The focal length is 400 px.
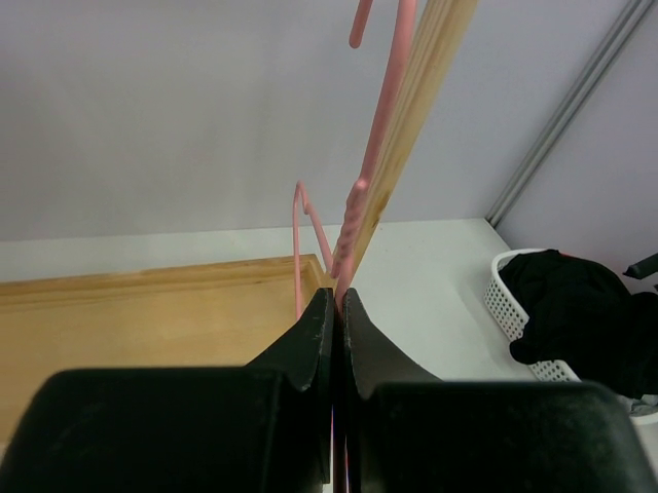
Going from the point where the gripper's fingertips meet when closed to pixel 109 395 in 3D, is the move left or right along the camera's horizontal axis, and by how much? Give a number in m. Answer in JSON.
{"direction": "left", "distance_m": 0.020}

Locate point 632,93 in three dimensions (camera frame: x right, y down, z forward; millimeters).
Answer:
(556, -286, 740)

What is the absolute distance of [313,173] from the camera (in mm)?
749

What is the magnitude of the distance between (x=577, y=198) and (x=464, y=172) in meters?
0.244

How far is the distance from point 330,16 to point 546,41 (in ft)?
1.373

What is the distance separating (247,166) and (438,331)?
1.479 feet

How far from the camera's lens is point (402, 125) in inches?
15.92

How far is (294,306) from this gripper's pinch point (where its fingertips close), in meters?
0.540

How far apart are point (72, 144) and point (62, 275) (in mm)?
205

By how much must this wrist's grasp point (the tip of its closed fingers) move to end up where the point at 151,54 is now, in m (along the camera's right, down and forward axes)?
(-0.238, -0.269, 0.367)

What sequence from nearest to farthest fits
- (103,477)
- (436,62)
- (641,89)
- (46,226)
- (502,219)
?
(103,477) → (436,62) → (46,226) → (641,89) → (502,219)

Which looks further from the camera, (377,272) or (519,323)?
(377,272)

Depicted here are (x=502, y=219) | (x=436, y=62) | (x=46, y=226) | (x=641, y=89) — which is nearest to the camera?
(x=436, y=62)

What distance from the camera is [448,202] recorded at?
95.3cm

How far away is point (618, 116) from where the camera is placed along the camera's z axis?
0.766m

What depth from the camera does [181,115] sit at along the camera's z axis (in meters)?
0.589

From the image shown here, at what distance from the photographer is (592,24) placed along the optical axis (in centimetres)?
72.0

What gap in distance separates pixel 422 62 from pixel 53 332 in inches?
22.57

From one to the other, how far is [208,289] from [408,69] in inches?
18.03

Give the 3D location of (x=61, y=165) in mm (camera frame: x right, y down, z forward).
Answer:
(-398, -119, 579)

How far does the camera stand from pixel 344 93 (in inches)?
25.73

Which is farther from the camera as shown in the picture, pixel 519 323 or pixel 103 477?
pixel 519 323

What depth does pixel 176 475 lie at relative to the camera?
29 millimetres

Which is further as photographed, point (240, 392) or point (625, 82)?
point (625, 82)

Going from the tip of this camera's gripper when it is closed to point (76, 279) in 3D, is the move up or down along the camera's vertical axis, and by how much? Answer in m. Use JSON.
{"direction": "down", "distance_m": 0.028}

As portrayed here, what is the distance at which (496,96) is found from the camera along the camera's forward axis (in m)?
0.765

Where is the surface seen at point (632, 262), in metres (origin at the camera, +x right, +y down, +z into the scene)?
(0.574, 0.029, 0.763)
